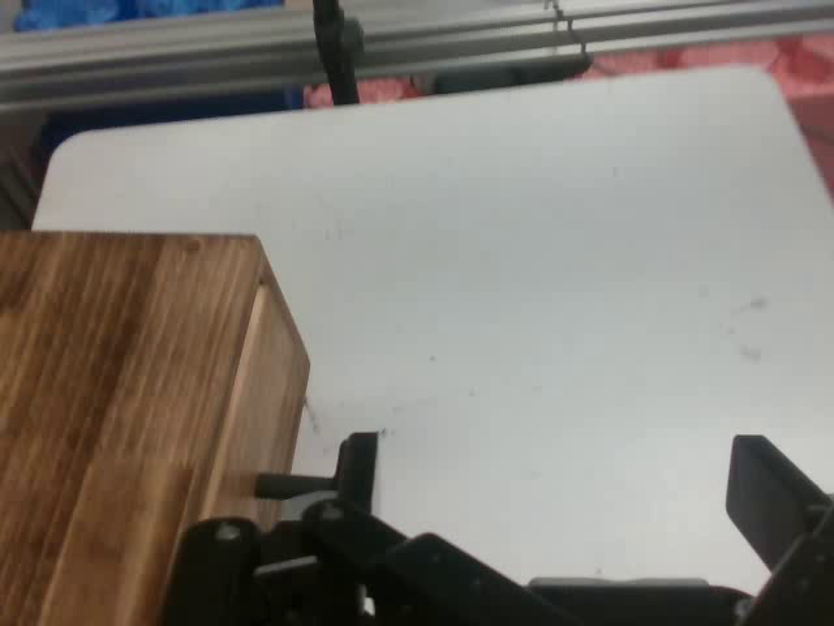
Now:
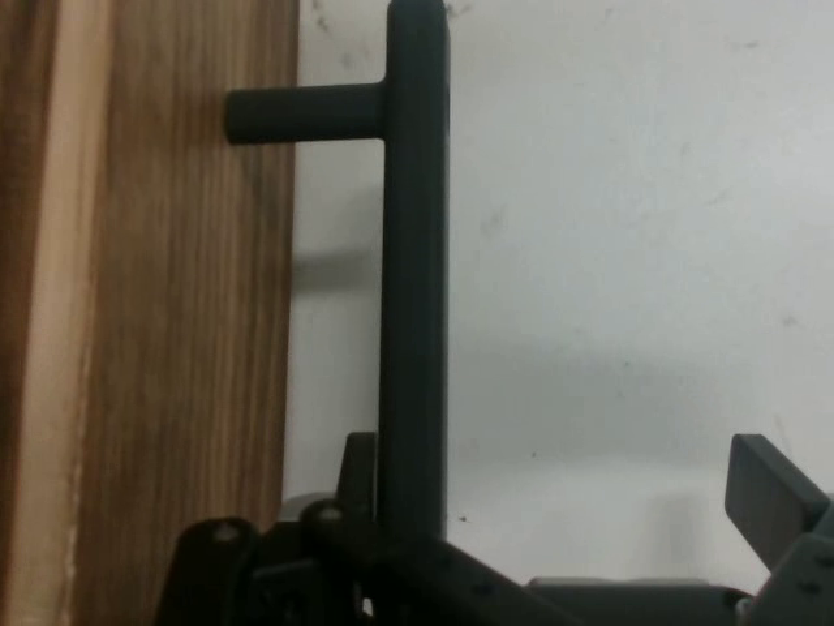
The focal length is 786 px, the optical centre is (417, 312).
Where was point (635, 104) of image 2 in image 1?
[464, 496]
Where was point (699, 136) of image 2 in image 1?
[494, 517]
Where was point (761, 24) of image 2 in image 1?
[529, 463]
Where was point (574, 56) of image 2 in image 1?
[436, 466]
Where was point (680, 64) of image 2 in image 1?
[488, 478]
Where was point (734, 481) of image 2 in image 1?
on the gripper
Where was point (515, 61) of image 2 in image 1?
[406, 465]
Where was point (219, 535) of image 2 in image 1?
on the gripper
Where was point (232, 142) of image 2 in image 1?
[257, 498]
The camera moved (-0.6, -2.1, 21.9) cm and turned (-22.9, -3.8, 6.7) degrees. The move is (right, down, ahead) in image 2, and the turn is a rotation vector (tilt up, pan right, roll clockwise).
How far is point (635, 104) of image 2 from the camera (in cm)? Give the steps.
Same point in image 1: (464, 496)
Lens distortion: small
Without the rotation = (464, 496) rotated by (22.9, 3.8, -6.7) degrees = (519, 168)
Disparity in x = 519 - 635 = -116 px
Pixels from centre = 519 - 417 = 102 px
Depth = (focal length × move right - pixels from centre × move ahead) / disparity = (786 × (-0.6) - 102 × 21.9) / (-116) = (-471.6 - 2233.8) / (-116) = -2705.4 / (-116) = 23.3 cm
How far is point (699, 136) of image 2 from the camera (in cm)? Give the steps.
Same point in image 1: (494, 517)
Lens distortion: small
Without the rotation = (494, 517) rotated by (22.9, 3.8, -6.7) degrees = (550, 185)
Disparity in x = 550 - 699 = -149 px
Pixels from centre = 550 - 417 = 133 px
Depth = (focal length × move right - pixels from centre × move ahead) / disparity = (786 × (-0.6) - 133 × 21.9) / (-149) = (-471.6 - 2912.7) / (-149) = -3384.3 / (-149) = 22.7 cm
